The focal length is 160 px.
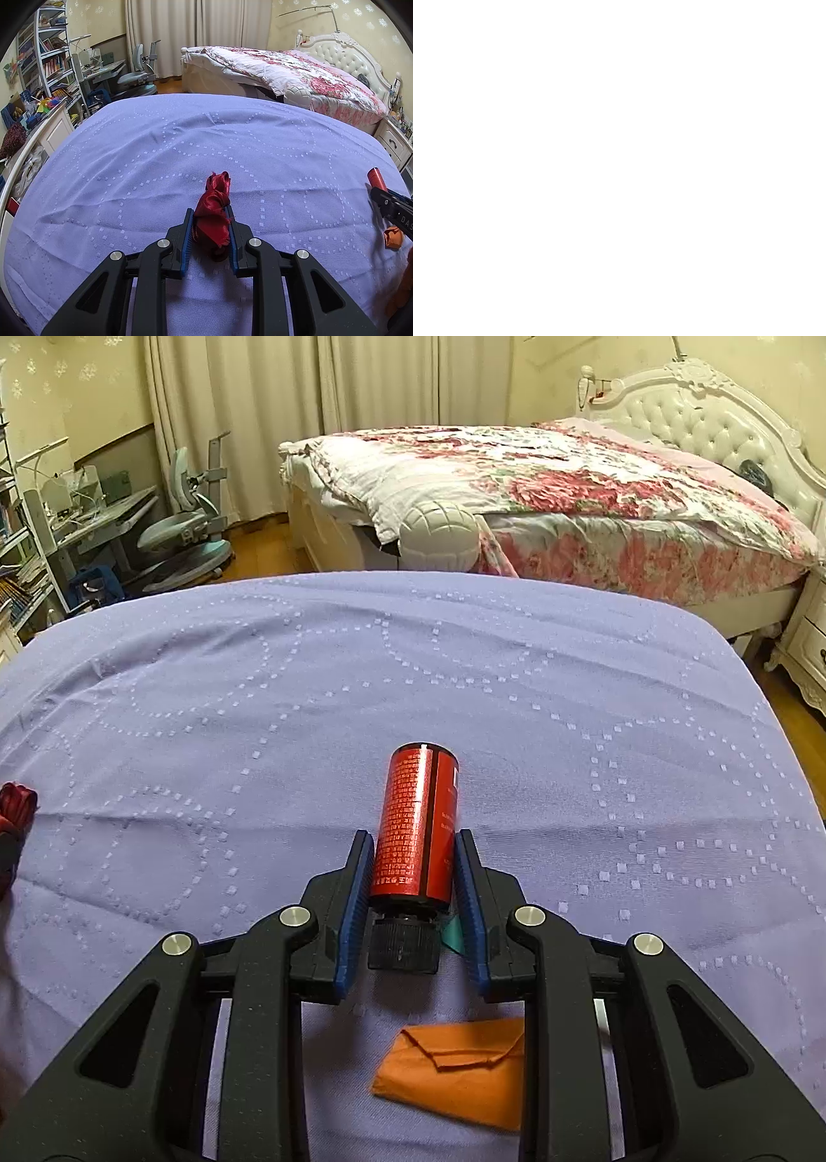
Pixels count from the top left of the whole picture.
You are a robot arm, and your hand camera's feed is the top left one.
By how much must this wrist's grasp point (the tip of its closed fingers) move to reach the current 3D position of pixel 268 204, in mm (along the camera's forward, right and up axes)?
(7, 56, 6)

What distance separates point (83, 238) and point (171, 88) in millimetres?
2478

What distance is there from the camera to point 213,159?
0.175m

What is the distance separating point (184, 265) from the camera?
67 millimetres

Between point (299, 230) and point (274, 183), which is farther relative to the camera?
point (274, 183)

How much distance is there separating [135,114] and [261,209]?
26.2 cm

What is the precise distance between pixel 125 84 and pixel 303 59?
93.18 inches

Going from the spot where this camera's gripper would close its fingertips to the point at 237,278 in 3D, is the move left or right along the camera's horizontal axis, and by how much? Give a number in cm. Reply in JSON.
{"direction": "right", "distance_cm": 2.1}

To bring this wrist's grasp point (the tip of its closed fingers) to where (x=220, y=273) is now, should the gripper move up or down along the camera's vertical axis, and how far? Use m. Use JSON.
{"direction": "down", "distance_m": 0.037}

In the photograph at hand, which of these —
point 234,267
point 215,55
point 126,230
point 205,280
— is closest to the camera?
point 234,267

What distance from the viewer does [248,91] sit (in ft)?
2.028

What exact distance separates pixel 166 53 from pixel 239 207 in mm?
2752

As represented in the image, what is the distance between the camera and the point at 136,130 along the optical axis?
0.216 metres

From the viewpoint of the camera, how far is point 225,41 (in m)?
2.014

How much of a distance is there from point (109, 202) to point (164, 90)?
2.416 meters

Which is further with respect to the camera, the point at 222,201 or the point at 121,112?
the point at 121,112

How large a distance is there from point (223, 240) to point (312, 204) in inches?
4.27

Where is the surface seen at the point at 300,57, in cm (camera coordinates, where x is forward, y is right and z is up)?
(146.5, 127.3, 159.5)

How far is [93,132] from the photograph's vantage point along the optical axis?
0.740ft

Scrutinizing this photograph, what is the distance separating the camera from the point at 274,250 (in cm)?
6.8

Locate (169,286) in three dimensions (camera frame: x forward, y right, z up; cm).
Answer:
(9.0, -2.8, -8.1)

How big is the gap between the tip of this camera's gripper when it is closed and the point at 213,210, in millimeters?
29

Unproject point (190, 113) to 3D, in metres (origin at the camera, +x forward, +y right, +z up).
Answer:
(0.240, -0.029, 0.096)

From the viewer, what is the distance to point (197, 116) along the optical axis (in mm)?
224

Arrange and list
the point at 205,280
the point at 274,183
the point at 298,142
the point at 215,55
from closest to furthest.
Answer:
the point at 205,280 → the point at 274,183 → the point at 298,142 → the point at 215,55

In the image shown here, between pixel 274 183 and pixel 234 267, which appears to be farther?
pixel 274 183

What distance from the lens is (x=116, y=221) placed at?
123 mm
